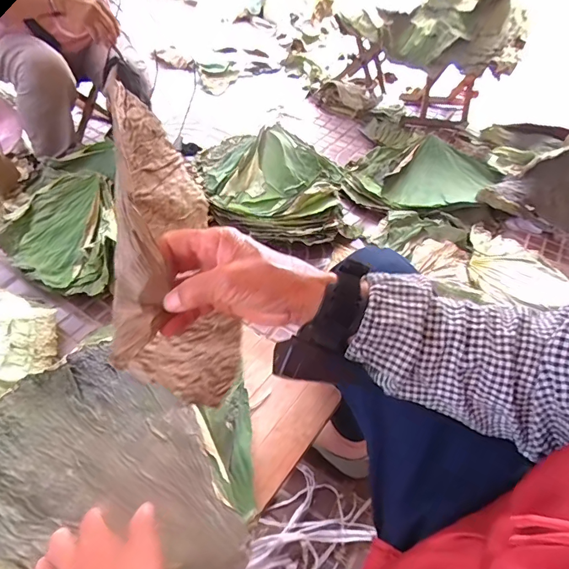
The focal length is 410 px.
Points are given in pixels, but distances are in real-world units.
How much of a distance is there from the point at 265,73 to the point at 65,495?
193.5 cm

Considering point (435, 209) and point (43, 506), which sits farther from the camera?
point (435, 209)

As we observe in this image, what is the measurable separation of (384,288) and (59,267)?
36.25 inches

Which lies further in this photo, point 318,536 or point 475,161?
point 475,161

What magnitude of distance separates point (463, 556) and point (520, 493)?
63 millimetres

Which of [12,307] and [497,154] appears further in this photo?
[497,154]

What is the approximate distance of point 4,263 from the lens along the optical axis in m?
1.05

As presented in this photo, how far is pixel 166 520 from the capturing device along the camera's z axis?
441 millimetres

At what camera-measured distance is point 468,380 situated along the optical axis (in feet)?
1.06

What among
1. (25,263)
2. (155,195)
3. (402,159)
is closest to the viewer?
(155,195)

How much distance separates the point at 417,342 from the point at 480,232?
1.11 meters

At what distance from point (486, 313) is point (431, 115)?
173.2 centimetres

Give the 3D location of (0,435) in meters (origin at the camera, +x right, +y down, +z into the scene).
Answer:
(-0.326, 0.173, 0.470)

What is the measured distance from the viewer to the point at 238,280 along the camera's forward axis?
29.9cm

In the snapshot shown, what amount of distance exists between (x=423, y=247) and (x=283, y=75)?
1233 mm

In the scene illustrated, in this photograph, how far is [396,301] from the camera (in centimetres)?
31.6

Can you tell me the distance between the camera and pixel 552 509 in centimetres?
24.1

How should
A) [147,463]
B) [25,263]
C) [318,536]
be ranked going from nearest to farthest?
[147,463] < [318,536] < [25,263]

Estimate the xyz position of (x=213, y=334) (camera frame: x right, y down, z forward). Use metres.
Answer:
(-0.074, 0.053, 0.428)

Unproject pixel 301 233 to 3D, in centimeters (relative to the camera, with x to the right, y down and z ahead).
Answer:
(4.8, -14.2, 113.8)

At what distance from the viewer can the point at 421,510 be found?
1.249ft

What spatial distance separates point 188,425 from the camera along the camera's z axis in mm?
515

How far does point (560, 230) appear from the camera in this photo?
130.6 cm
